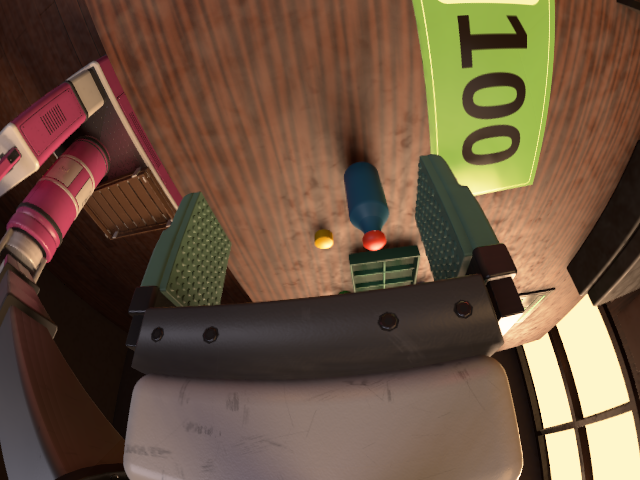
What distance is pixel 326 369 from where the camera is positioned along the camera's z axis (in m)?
0.06

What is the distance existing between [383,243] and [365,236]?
29 millimetres

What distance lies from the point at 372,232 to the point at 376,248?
0.03m

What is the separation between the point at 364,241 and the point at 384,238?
0.100ft

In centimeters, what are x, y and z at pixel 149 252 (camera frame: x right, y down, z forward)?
(-128.4, 9.4, 192.7)

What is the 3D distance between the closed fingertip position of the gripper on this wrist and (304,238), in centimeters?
55.8

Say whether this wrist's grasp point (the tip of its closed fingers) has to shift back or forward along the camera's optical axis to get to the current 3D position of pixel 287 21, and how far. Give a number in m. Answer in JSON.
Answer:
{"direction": "forward", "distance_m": 0.201}

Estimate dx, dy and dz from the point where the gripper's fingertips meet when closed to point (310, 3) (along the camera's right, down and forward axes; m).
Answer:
(-0.010, -0.314, 0.182)

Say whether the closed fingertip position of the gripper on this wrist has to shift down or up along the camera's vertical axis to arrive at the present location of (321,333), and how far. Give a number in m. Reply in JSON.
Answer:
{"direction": "down", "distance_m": 0.037}

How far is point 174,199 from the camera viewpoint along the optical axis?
127.1 cm

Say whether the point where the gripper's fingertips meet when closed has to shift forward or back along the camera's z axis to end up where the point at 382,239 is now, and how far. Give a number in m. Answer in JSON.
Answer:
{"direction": "forward", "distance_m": 0.296}

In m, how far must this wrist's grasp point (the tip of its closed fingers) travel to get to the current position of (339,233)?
0.55

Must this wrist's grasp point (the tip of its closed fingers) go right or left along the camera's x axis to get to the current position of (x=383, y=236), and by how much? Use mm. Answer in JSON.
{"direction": "right", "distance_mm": 98}

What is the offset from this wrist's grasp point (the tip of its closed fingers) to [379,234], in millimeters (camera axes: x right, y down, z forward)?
(91, 8, 294)

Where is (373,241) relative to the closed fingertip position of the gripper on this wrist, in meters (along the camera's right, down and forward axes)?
(0.082, 0.019, 0.295)

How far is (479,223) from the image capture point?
3.22 inches

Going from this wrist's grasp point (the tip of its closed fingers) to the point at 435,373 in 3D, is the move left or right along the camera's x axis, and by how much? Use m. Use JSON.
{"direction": "right", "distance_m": 0.027}

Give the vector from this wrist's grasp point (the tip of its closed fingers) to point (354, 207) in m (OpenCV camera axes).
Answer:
(0.058, -0.035, 0.329)

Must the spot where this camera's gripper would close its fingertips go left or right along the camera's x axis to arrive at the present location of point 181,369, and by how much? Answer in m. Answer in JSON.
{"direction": "left", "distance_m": 0.031}

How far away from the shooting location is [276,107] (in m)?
0.44
